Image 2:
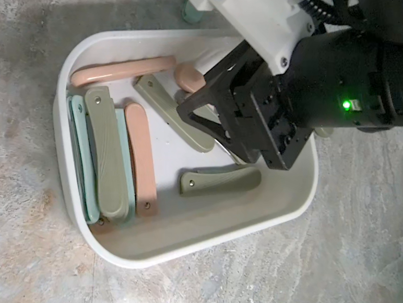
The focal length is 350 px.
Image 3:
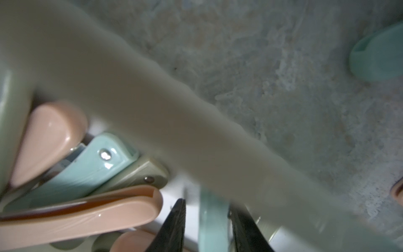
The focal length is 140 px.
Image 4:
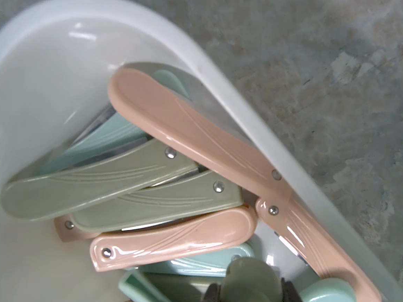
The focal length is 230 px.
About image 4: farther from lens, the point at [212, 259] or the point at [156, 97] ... The point at [212, 259]
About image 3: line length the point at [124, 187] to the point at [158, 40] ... 78 mm
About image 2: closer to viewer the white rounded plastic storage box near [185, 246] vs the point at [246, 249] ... The white rounded plastic storage box near [185, 246]
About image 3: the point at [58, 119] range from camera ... 65 mm
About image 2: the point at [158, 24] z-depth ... 358 mm
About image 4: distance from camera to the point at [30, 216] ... 144 mm
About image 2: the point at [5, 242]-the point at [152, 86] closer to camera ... The point at [5, 242]
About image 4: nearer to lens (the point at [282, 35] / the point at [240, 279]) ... The point at [240, 279]
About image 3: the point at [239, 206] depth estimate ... 84 mm
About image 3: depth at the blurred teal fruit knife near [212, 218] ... 99 mm
